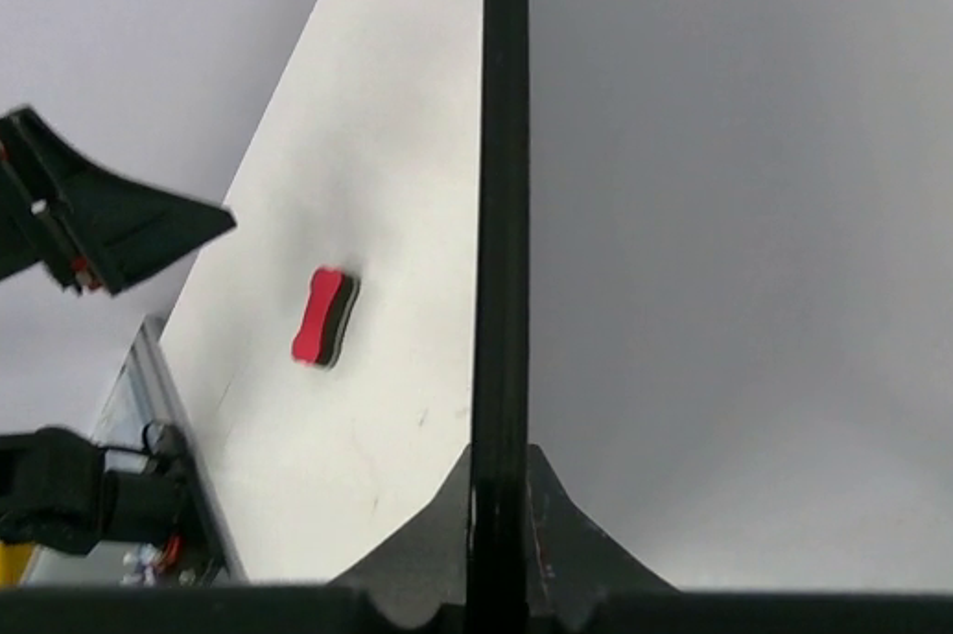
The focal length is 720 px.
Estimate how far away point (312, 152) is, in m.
0.634
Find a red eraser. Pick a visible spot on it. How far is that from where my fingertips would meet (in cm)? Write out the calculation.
Where the fingertips would meet: at (502, 461), depth ≈ 14.9 cm
Red eraser: at (316, 347), depth ≈ 51.0 cm
Ahead = object depth - fingertip depth = 51.0 - 14.9 = 36.1 cm
Right of the fingertips ≈ -13.5 cm
Down from the fingertips ≈ -3.8 cm
Total distance = sqrt(ahead^2 + right^2 + down^2) = sqrt(36.1^2 + (-13.5)^2 + (-3.8)^2) = 38.7 cm
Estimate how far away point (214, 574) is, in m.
0.560
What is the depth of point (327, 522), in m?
0.478
